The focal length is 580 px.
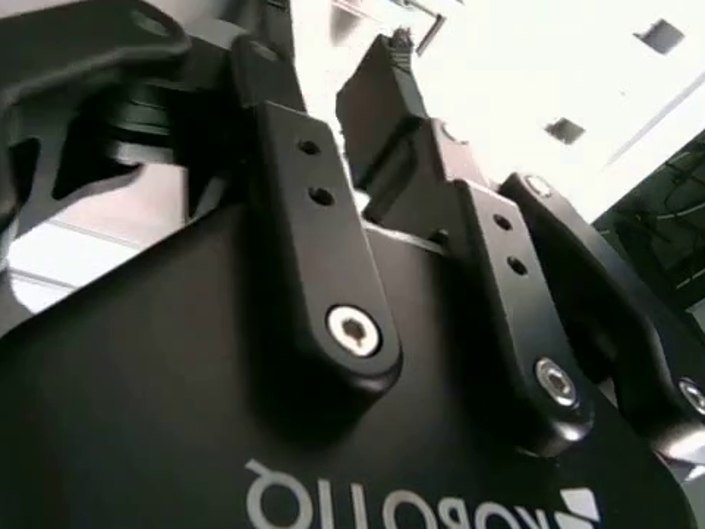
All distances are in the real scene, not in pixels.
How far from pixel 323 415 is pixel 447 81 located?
142 millimetres

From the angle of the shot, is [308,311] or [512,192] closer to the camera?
[308,311]

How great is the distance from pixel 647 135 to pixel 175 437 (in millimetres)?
198

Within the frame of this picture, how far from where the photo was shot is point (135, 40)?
9.7cm

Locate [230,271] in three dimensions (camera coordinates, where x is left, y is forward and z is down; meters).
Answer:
(0.016, 0.078, 0.001)

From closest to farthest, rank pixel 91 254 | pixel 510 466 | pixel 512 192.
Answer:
pixel 510 466
pixel 512 192
pixel 91 254

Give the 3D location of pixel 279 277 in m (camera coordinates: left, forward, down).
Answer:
(0.009, 0.074, 0.002)

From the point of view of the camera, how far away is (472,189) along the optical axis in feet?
0.352

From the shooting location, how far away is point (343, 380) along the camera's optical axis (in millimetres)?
66

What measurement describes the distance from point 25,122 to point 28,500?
0.055 metres

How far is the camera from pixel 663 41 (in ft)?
0.582

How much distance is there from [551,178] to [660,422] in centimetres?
13.6

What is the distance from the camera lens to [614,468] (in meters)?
0.085

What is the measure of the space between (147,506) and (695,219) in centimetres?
157.6

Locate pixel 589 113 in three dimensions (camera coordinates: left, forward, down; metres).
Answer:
(-0.079, 0.196, -0.050)

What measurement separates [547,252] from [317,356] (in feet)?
0.231

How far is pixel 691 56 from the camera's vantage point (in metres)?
0.181

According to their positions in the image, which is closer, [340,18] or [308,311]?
[308,311]

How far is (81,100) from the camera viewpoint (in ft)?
0.299

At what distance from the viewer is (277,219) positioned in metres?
0.079

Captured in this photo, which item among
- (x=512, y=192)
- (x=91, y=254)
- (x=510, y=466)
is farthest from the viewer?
(x=91, y=254)

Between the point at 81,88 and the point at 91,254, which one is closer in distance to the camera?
the point at 81,88

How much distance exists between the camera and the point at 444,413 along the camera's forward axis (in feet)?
0.254
